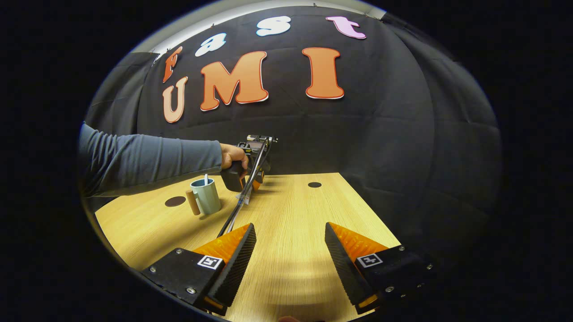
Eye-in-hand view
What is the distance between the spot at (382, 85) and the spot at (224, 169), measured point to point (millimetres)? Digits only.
709
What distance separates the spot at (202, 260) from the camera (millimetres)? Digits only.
61
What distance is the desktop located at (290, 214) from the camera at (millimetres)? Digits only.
364
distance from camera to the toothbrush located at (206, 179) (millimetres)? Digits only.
396
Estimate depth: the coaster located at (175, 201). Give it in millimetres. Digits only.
420
